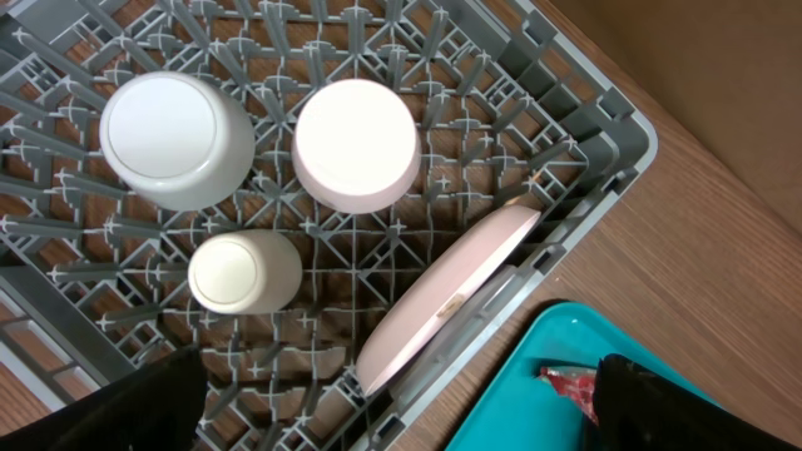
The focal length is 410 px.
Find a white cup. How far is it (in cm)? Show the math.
Position in the image: (177, 129)
Edges: (140, 194), (212, 86)
Apparent size = √((212 − 140)² + (194 − 86)²) = 130 px
Physical size ≈ 10.2 cm
Depth = focal length × physical size / apparent size = 410 × 10.2 / 130 = 32.2 cm
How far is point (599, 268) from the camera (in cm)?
44.6
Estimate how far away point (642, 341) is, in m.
0.443
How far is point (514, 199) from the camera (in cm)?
42.0
